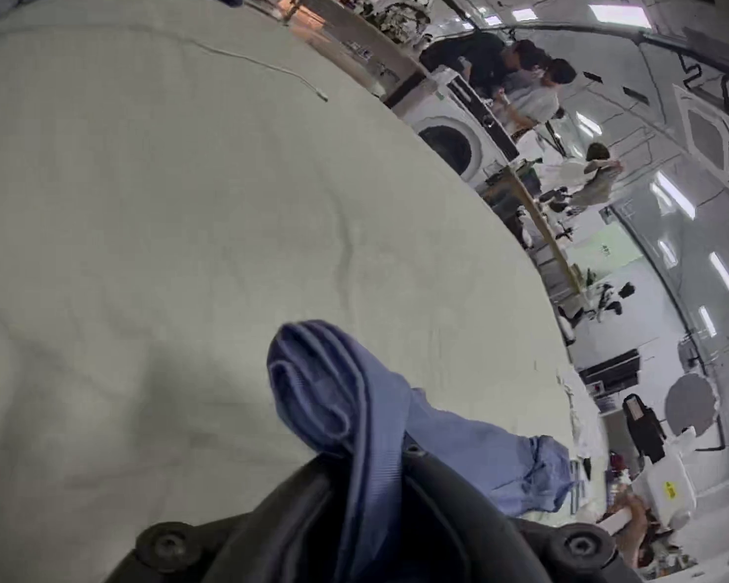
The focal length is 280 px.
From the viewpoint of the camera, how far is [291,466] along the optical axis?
0.525 feet

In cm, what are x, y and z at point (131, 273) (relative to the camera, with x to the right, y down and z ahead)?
(-14.7, -1.4, 13.8)

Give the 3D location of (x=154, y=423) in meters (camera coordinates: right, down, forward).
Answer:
(-0.117, 0.071, 0.115)

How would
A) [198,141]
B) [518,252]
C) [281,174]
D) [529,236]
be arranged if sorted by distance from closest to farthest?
[198,141] < [281,174] < [518,252] < [529,236]

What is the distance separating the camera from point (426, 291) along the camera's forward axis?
0.38 m

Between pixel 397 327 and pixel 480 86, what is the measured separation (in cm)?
209.4

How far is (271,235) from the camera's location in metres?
0.23

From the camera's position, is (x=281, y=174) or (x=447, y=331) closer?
(x=281, y=174)

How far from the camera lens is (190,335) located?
0.502 ft

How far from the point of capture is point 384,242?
35.5 cm

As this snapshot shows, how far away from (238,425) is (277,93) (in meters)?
0.43

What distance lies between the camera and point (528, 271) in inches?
42.52

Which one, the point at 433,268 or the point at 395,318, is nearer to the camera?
the point at 395,318

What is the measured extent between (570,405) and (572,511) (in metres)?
0.38

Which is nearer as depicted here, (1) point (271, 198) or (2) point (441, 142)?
(1) point (271, 198)

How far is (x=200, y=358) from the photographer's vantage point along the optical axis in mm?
152

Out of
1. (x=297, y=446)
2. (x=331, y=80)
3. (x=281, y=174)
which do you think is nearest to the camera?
(x=297, y=446)

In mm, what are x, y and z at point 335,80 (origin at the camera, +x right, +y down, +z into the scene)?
(-76, -530, 574)

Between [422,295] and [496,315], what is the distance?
0.26 meters

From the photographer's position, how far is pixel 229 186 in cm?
22.1

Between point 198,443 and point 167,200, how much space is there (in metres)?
0.17

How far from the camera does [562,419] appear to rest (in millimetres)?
614

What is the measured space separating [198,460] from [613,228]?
21.180 feet
